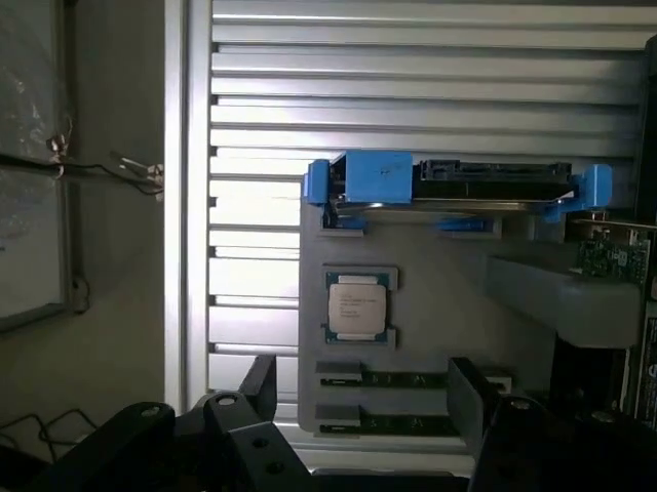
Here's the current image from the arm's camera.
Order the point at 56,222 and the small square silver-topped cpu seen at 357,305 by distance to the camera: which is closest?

The small square silver-topped cpu seen at 357,305.

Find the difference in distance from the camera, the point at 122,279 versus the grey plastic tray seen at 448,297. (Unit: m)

0.860 m.

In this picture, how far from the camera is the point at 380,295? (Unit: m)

0.304 m.

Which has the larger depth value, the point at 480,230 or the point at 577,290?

The point at 480,230.

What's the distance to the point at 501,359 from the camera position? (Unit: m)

0.314 m.

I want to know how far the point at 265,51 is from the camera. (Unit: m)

0.314 m.

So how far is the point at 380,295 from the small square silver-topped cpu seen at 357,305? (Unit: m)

0.019 m.

